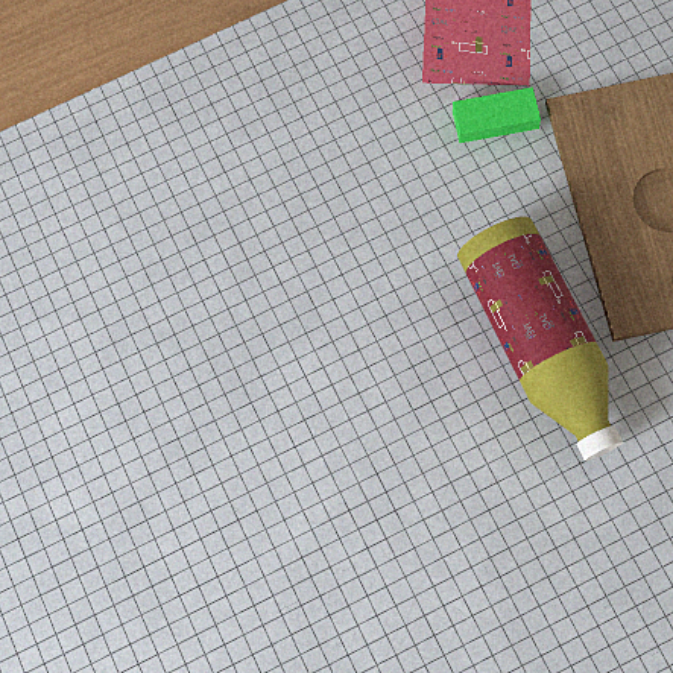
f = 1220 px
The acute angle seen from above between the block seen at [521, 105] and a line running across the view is 10 deg.
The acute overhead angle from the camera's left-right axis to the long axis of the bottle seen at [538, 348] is 67 deg.
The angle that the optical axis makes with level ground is 73 deg.
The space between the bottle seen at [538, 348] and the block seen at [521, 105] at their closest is 0.089 m.
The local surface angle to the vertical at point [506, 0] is 80 deg.
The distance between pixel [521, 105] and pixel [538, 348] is 0.215 m.
